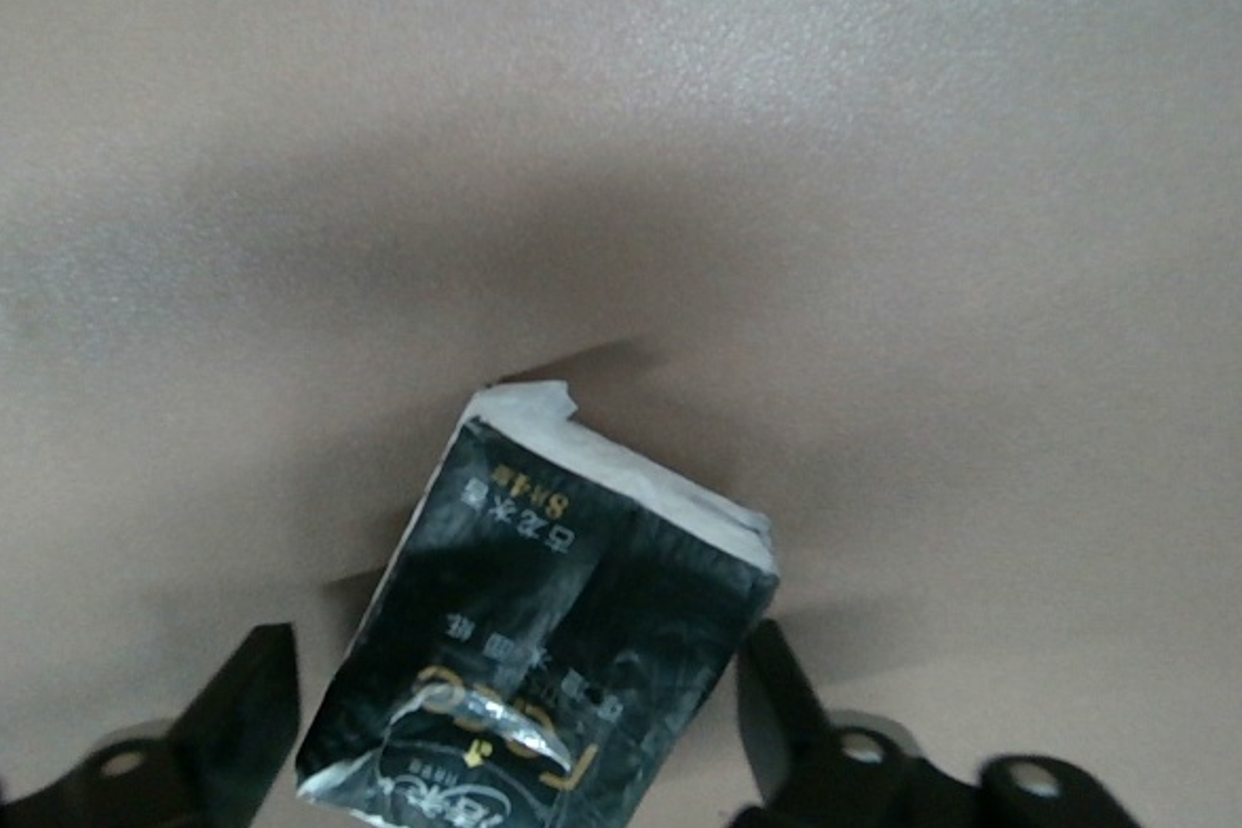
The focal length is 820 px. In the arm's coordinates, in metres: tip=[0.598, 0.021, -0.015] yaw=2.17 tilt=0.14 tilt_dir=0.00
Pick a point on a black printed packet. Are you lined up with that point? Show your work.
Black printed packet: at (569, 596)
Where the gripper would land: (517, 642)
Offset right in the picture ≈ 0.013 m
Offset up in the picture ≈ 0.028 m
Picture right, in the arm's axes = (cos(yaw), sin(yaw)) = (cos(2.17), sin(2.17)) = (-0.564, 0.826)
Picture up, in the arm's axes = (-sin(yaw), cos(yaw)) = (-0.826, -0.564)
Move = offset right · picture right + offset up · picture up = 0.013 · (-0.564, 0.826) + 0.028 · (-0.826, -0.564) = (-0.030, -0.005) m
Goal = tip + move = (0.598, 0.021) + (-0.030, -0.005) = (0.568, 0.016) m
Length of the move = √((-0.030)² + (-0.005)²) = 0.030 m
Lined up (within 0.02 m)? 0.030 ≥ 0.02, so no
